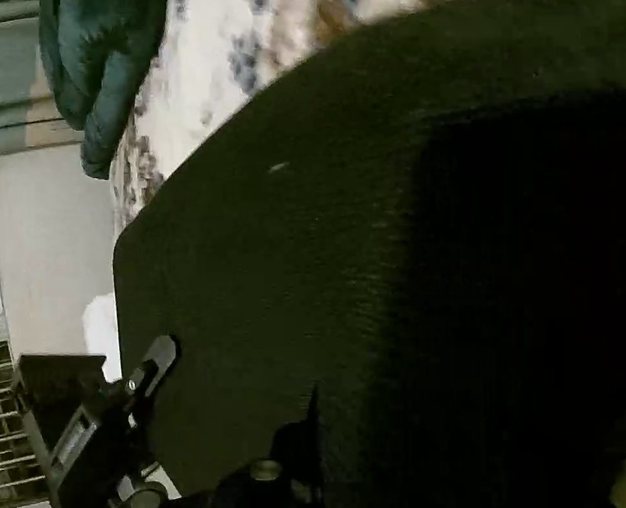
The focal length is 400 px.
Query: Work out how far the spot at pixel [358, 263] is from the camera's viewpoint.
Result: 0.113 meters
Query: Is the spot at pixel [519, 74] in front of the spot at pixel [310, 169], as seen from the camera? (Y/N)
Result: Y
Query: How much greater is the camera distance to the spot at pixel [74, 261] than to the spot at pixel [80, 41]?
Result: 0.726 meters
